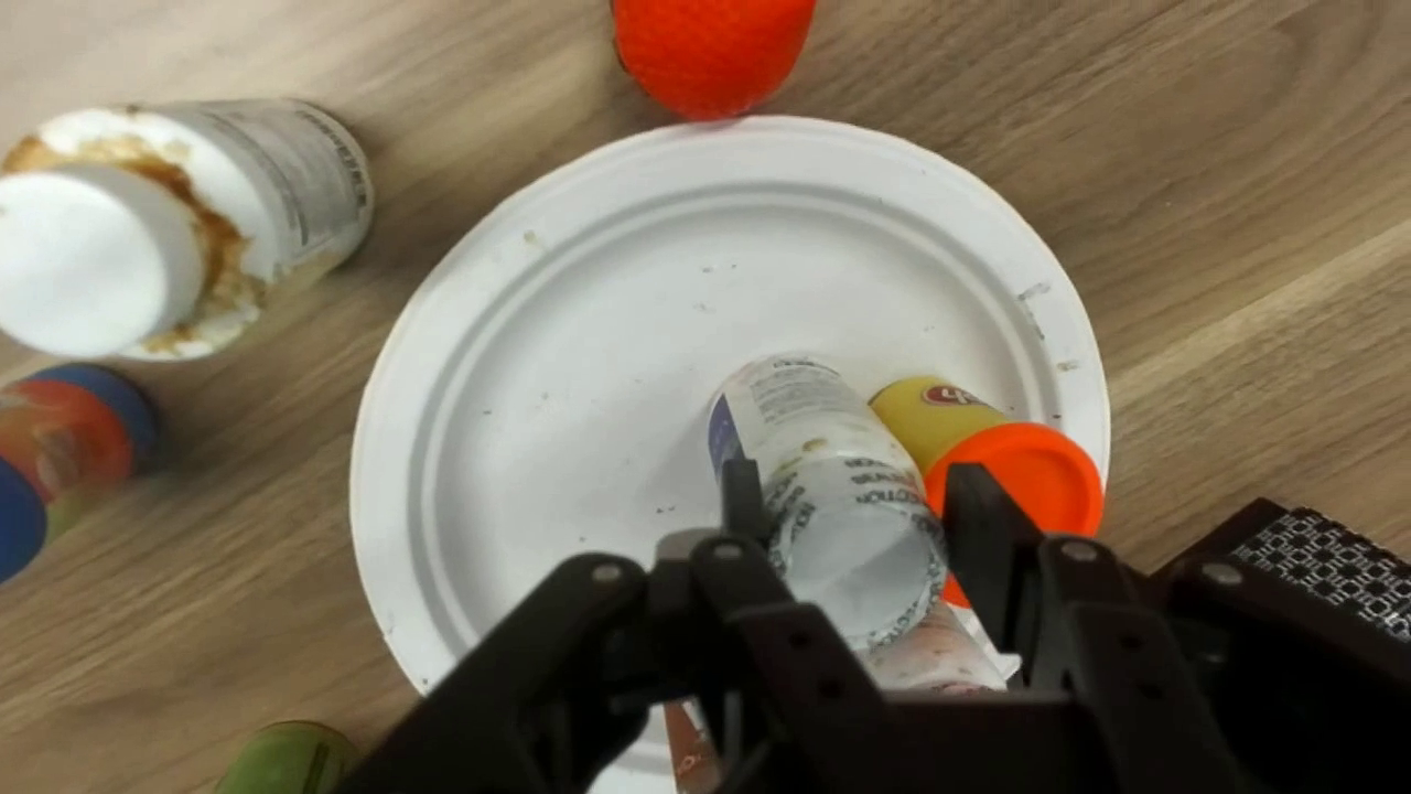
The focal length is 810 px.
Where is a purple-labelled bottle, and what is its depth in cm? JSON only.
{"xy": [835, 468], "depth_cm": 16.0}
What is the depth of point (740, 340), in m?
0.232
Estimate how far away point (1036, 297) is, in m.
0.219
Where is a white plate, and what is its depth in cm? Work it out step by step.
Position in the image: (529, 386)
Endpoints: (350, 468), (1052, 252)
Size in the image = sqrt((1052 - 350)^2 + (468 - 252)^2) = 734 px
Actual size: about 19.4 cm
Depth = focal length * actual size / size in the image = 810 * 19.4 / 734 = 21.4 cm
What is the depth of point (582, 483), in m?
0.241
